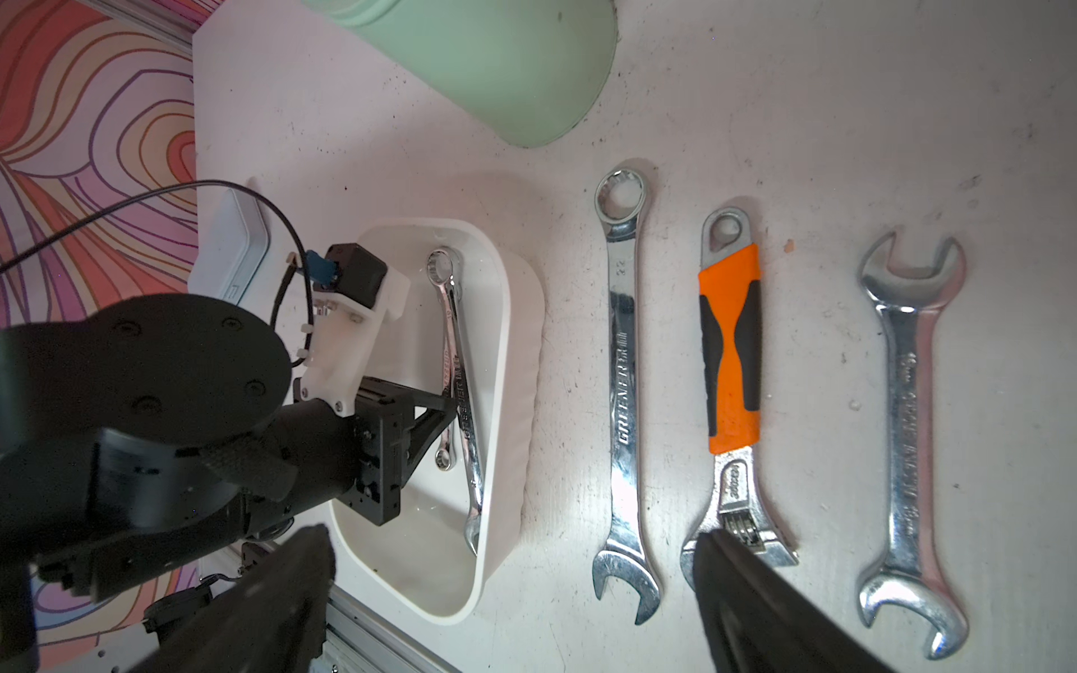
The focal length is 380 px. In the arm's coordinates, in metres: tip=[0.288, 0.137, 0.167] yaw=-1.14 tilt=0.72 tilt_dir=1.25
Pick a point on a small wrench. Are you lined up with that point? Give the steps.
Small wrench: at (731, 314)
Spot straight below the gripper: (665, 426)
Gap right in the picture ≈ 0.036 m
Gap up in the picture ≈ 0.063 m
Picture right, in the arm's axes = (cos(yaw), sin(yaw)) = (cos(-1.14), sin(-1.14)) = (0.418, -0.909)
Picture up, in the arm's axes = (-sin(yaw), cos(yaw)) = (0.909, 0.418)
Move = gap right × picture right + gap up × picture up = 0.036 × (0.418, -0.909) + 0.063 × (0.909, 0.418) = (0.072, -0.006) m
New position = tip + move = (0.288, 0.137) + (0.072, -0.006) = (0.360, 0.131) m
Length of the move = √(0.072² + (-0.006)²) = 0.072 m
Lined up (within 0.02 m)? 0.072 ≥ 0.02, so no
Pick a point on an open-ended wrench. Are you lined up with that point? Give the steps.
Open-ended wrench: at (622, 562)
Spot straight below the gripper: (665, 426)
Gap right in the picture ≈ -0.025 m
Gap up in the picture ≈ -0.083 m
Picture right, in the arm's axes = (cos(yaw), sin(yaw)) = (cos(-1.14), sin(-1.14)) = (0.418, -0.909)
Picture up, in the arm's axes = (-sin(yaw), cos(yaw)) = (0.909, 0.418)
Move = gap right × picture right + gap up × picture up = -0.025 × (0.418, -0.909) + (-0.083) × (0.909, 0.418) = (-0.086, -0.012) m
New position = tip + move = (0.288, 0.137) + (-0.086, -0.012) = (0.202, 0.125) m
Length of the move = √((-0.086)² + (-0.012)²) = 0.087 m
Lined up (within 0.02 m)? 0.087 ≥ 0.02, so no
